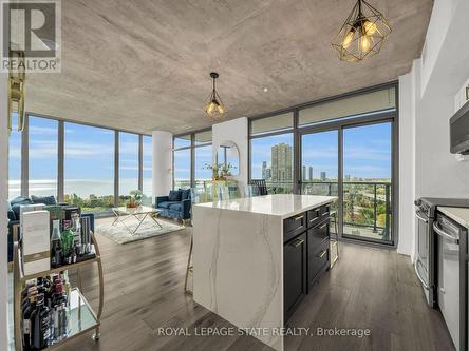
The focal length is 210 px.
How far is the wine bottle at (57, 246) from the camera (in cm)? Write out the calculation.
Opposite edges: (56, 219), (56, 266)
Actual span ~ 29.7 cm
Apparent span = 266 - 219 = 47 px
Distance from the camera = focal length * actual span / apparent span = 210 * 29.7 / 47 = 132.7 cm
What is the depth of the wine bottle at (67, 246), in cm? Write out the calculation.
Opposite edges: (68, 228), (68, 263)
Actual span ~ 23.0 cm
Apparent span = 263 - 228 = 35 px
Distance from the camera = focal length * actual span / apparent span = 210 * 23.0 / 35 = 138.0 cm
